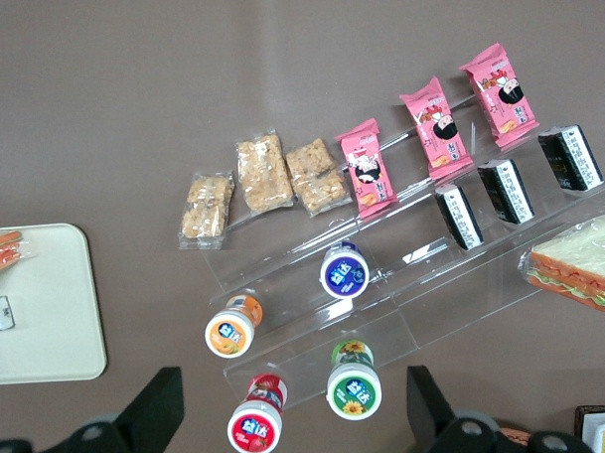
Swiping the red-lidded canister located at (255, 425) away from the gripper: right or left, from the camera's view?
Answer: Left.
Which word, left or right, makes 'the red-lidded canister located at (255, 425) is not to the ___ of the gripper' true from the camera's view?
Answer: Right.
